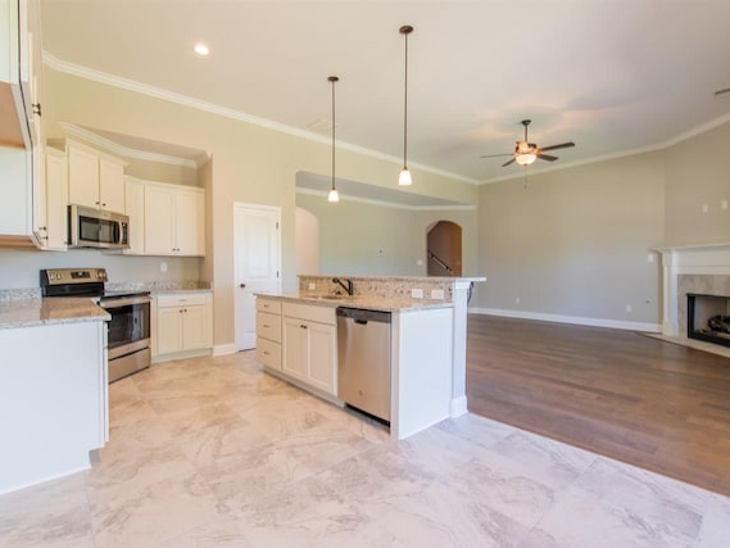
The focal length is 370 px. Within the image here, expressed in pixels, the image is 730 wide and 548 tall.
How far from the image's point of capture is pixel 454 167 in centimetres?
754

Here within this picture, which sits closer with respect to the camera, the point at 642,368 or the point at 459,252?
the point at 642,368

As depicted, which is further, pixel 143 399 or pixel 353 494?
pixel 143 399

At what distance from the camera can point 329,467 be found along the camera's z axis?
2114 mm

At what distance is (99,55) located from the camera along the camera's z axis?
3462mm

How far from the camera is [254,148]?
4.92 m

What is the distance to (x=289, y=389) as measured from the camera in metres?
3.43

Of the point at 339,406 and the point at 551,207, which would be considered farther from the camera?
the point at 551,207

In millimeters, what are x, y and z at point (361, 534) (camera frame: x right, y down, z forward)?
(-19, 1133, 1590)

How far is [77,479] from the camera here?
6.50 ft

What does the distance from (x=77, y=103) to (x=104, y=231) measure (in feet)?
4.33

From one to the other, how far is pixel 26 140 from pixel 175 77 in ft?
7.85

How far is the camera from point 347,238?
8235 mm

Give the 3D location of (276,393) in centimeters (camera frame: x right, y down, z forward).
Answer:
(-81, 109, 333)

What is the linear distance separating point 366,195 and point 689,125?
5.32 m

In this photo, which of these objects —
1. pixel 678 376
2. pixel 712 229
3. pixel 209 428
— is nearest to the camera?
pixel 209 428

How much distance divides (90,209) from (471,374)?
432 cm

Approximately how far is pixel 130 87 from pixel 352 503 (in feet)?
15.1

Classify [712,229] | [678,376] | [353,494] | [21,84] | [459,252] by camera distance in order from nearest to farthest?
[21,84] → [353,494] → [678,376] → [712,229] → [459,252]

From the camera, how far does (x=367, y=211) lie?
856 cm

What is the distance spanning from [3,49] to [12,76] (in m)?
0.11

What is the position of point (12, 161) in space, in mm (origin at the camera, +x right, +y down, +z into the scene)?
(-2006, -642, 2034)

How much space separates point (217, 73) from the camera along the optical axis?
3.82m
